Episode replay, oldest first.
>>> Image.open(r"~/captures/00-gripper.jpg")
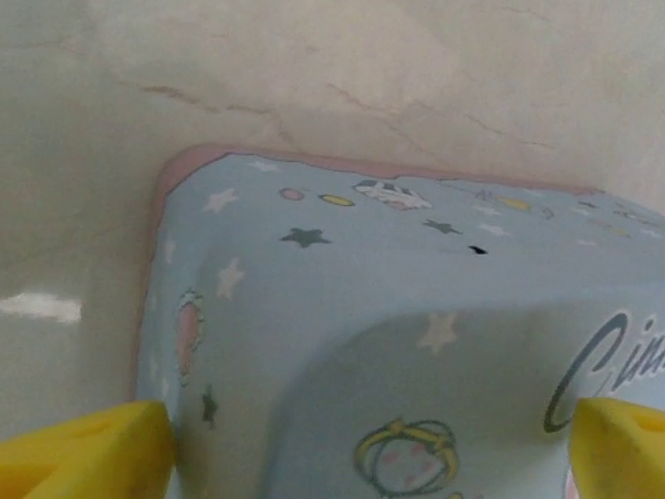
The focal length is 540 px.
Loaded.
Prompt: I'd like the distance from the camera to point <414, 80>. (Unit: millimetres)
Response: Around 137 mm.

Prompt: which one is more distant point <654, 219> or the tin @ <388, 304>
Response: Point <654, 219>.

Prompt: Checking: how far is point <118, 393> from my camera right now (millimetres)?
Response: Around 136 mm.

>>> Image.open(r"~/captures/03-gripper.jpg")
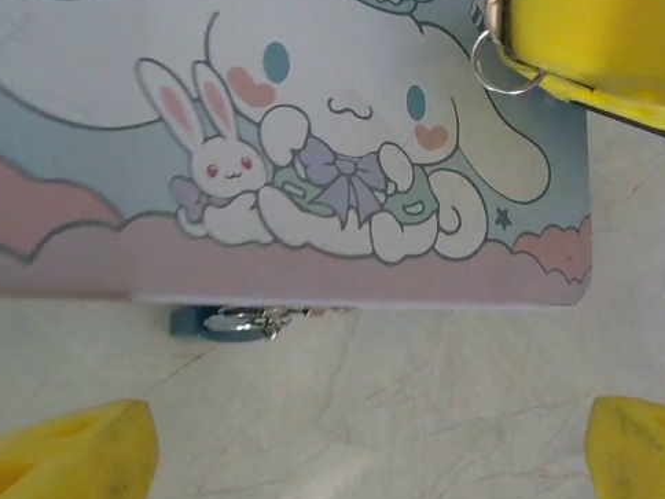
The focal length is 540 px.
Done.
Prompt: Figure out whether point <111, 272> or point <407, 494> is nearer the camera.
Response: Point <111, 272>.

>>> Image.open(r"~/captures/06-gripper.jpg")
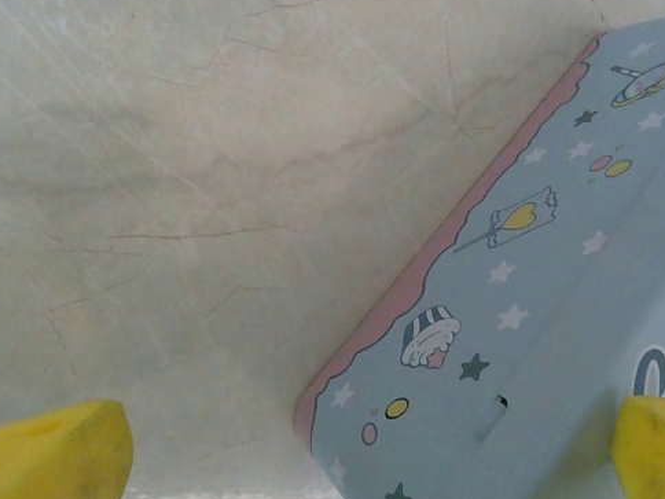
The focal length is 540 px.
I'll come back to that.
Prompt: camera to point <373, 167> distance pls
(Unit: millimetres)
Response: Around 148 mm.

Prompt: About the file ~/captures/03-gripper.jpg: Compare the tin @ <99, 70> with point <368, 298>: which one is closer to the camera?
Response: The tin @ <99, 70>.

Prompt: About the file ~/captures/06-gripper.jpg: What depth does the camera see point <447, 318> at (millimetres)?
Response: Around 128 mm.

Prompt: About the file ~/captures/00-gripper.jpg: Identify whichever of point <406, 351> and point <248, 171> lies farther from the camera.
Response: Point <248, 171>.

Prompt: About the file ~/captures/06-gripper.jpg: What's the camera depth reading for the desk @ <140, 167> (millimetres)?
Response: Around 124 mm.

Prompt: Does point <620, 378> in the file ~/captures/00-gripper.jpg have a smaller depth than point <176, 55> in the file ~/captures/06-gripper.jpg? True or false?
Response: True.

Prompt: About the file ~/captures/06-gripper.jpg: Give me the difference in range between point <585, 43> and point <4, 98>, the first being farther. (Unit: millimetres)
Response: Around 61 mm.

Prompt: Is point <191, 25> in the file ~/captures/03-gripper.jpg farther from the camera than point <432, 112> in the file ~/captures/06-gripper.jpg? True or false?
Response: False.

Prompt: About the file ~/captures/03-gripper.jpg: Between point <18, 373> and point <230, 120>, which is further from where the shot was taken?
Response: Point <18, 373>.

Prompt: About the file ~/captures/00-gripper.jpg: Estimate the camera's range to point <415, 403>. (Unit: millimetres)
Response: Around 73 mm.

